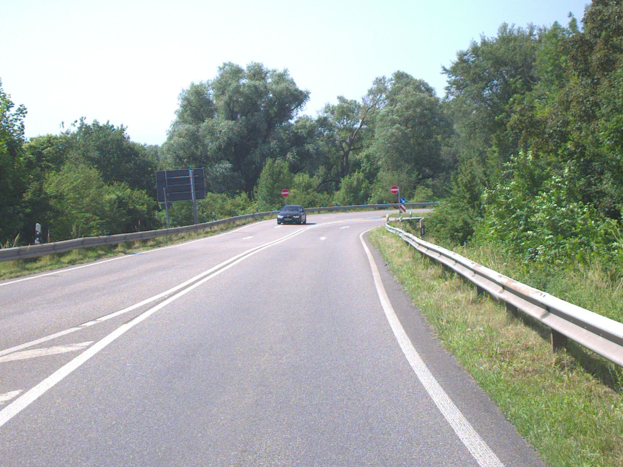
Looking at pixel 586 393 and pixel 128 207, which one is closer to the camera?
pixel 586 393

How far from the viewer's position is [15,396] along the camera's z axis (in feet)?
36.5

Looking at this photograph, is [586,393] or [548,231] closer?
[586,393]

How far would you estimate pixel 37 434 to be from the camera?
370 inches

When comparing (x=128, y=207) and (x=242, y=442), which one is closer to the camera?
(x=242, y=442)

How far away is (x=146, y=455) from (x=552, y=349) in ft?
24.0

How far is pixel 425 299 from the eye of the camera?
22428mm

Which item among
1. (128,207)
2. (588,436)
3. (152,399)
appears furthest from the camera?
(128,207)

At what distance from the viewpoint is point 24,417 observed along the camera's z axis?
10092 millimetres

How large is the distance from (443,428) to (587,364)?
3610mm

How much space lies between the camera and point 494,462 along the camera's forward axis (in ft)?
27.6

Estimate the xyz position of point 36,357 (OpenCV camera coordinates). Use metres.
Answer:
(-2.92, 1.31, 14.35)

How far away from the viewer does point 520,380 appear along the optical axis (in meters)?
12.2

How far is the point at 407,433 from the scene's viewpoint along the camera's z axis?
9.51m

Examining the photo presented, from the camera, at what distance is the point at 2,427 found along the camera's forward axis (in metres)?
9.62

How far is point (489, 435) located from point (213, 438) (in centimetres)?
196

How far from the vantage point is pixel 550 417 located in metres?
9.96

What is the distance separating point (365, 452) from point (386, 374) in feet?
13.8

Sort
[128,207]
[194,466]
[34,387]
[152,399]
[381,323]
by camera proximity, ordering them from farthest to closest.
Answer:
[128,207]
[381,323]
[34,387]
[152,399]
[194,466]

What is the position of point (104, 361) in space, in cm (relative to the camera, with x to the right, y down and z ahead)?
(-213, 131, 1385)

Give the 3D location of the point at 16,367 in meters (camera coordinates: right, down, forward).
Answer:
(-2.90, 1.31, 13.25)

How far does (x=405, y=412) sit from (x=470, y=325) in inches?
262

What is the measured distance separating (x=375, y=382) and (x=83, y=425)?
3.49 m
